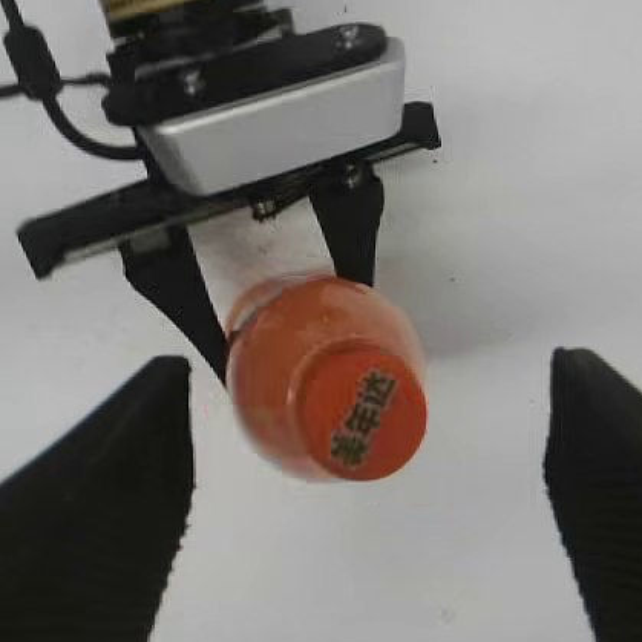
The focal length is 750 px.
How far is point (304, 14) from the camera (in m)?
0.413
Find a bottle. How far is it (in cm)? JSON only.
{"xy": [327, 359], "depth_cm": 17.8}
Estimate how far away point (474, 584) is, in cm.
42.0
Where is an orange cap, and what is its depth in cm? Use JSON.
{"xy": [360, 405], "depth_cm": 16.9}
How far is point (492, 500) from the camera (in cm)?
42.5
